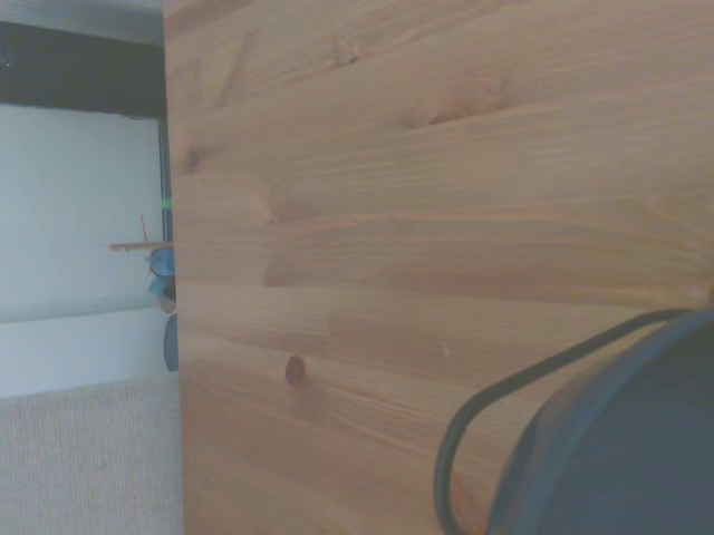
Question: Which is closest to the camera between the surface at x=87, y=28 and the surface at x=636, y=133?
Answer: surface at x=636, y=133

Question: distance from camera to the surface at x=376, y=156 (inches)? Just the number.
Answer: 15.8

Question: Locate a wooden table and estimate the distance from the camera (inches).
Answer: x=424, y=200, 14.7 in

